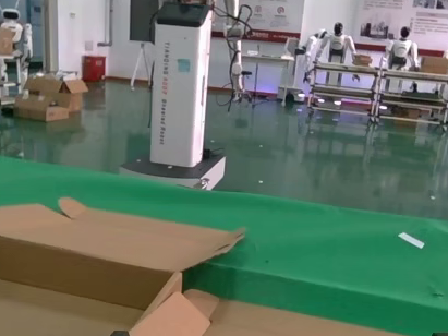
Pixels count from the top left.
camera-to-point at (387, 45) distance: 20 feet
lens-to-point at (347, 110) distance: 20 feet
range to the point at (331, 6): 20 feet
the point at (110, 60) distance from the point at (387, 45): 14 feet
